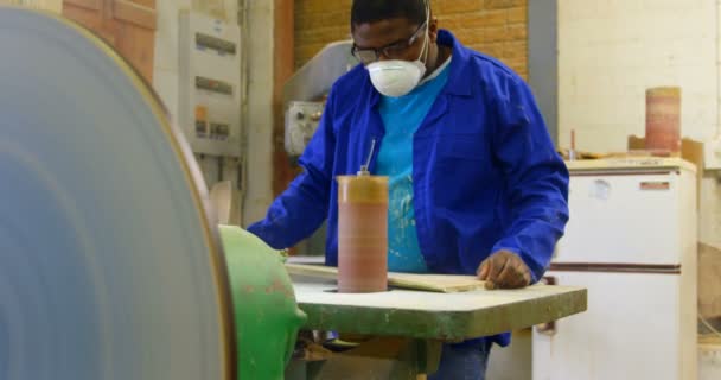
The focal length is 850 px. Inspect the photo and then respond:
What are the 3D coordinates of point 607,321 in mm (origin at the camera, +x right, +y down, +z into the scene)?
(1116, 591, 3855)

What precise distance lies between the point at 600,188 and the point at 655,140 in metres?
0.41

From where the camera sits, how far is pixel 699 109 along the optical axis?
4426 millimetres

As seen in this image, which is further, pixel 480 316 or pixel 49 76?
pixel 480 316

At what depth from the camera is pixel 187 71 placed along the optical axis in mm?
4559

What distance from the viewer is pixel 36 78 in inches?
25.7

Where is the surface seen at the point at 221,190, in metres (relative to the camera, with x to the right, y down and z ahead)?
(-0.22, 0.00, 1.35)

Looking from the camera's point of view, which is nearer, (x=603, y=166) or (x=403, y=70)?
(x=403, y=70)

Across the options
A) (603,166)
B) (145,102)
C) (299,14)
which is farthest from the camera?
(299,14)

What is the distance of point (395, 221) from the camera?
5.81 ft

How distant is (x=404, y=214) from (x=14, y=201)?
117cm

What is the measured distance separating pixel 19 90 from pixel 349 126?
1.31 metres

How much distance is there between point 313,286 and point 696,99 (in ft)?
11.7

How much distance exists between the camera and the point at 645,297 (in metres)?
3.77

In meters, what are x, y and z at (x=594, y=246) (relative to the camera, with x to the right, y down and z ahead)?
(1.06, 0.26, 3.88)

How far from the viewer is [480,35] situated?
16.2 ft

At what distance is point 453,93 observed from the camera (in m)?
1.77

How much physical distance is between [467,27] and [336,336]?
3807mm

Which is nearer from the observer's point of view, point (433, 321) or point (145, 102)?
point (145, 102)

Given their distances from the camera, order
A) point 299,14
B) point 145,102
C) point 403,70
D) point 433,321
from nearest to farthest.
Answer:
point 145,102, point 433,321, point 403,70, point 299,14

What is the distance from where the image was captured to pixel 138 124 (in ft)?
1.96

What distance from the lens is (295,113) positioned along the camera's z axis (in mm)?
4695

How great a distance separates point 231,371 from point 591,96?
434cm
